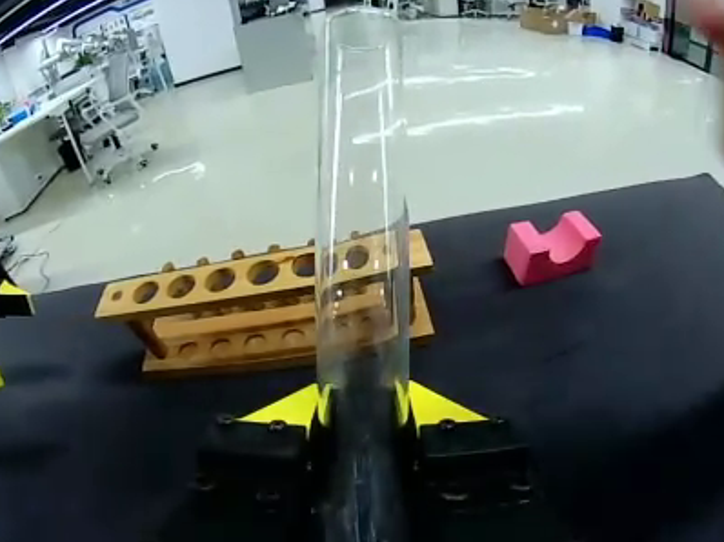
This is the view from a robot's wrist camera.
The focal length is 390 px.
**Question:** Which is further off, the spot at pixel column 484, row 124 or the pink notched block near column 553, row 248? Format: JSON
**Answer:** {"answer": "spot at pixel column 484, row 124"}

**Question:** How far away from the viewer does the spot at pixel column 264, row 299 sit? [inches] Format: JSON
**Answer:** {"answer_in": 9.1}

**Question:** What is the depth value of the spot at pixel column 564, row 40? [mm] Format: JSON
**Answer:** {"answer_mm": 4083}

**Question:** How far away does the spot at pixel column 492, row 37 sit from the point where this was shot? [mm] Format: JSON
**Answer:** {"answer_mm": 4197}

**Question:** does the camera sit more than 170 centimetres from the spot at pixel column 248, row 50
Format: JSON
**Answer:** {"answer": true}

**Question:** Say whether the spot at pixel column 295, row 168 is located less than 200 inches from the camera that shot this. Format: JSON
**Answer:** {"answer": true}

